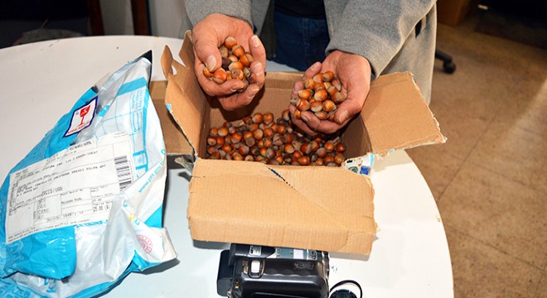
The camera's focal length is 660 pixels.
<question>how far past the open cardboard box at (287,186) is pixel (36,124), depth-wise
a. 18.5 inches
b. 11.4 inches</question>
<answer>b</answer>
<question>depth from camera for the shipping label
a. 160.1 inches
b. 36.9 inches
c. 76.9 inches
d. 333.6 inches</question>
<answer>b</answer>
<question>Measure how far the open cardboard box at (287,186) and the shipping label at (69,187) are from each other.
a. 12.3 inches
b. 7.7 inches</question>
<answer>a</answer>
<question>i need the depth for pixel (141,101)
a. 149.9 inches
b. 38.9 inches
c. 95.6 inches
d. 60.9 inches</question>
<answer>b</answer>
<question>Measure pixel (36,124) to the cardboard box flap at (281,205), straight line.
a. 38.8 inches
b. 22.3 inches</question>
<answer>b</answer>
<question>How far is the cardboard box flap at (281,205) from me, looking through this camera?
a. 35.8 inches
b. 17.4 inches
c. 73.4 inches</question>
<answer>a</answer>
